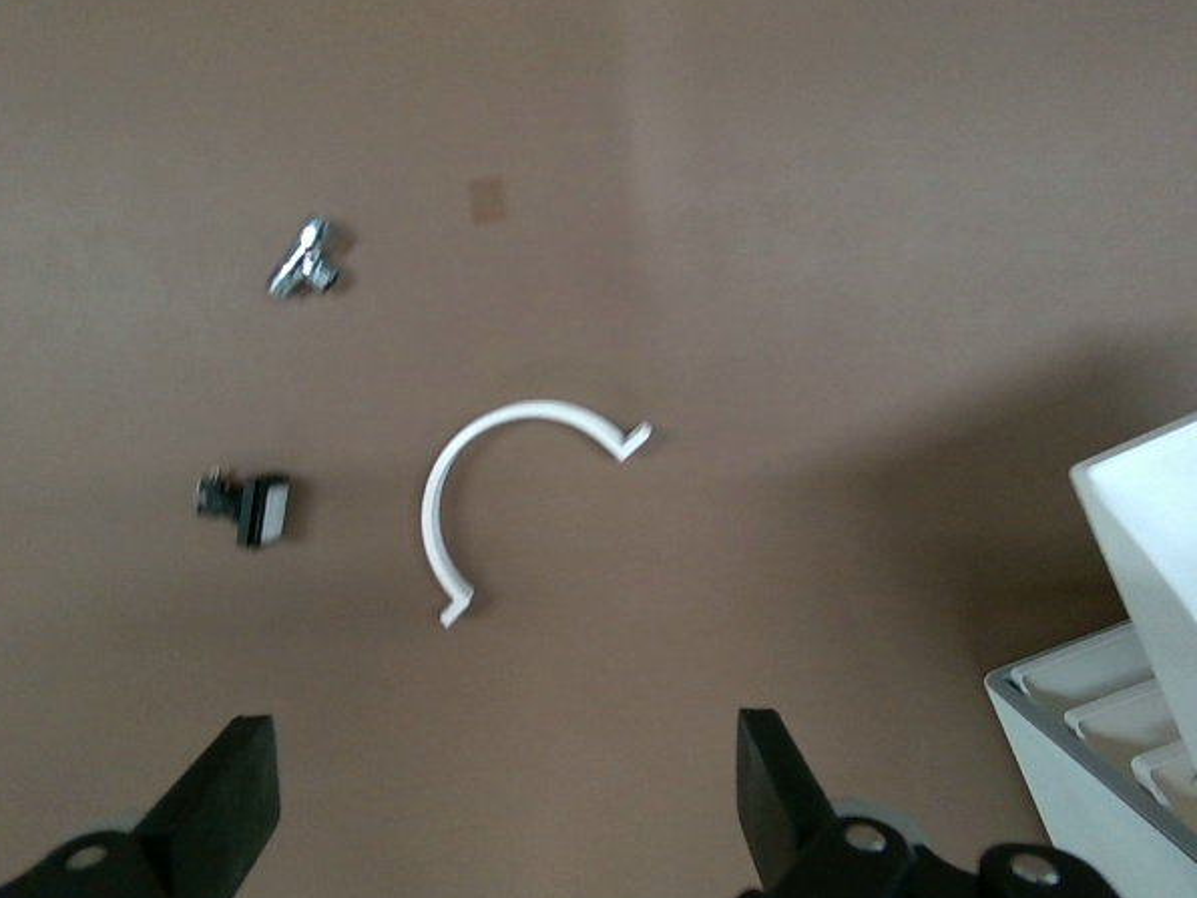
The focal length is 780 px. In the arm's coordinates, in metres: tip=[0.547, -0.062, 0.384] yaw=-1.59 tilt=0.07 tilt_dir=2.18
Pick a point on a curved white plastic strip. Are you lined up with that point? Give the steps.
Curved white plastic strip: at (561, 412)
Where the gripper would land: (579, 448)
Error right in the image ≈ -0.011 m
Error up in the image ≈ 0.026 m
Image right, in the arm's axes = (cos(yaw), sin(yaw)) = (cos(-1.59), sin(-1.59)) = (-0.019, -1.000)
Image up, in the arm's axes = (-sin(yaw), cos(yaw)) = (1.000, -0.019)
Move = error right * image right + error up * image up = -0.011 * (-0.019, -1.000) + 0.026 * (1.000, -0.019) = (0.026, 0.011) m
New position = tip + move = (0.547, -0.062) + (0.026, 0.011) = (0.573, -0.051) m
Length of the move = sqrt(0.026^2 + 0.011^2) = 0.028 m
Lined up (within 0.02 m)? 0.028 >= 0.02, so no
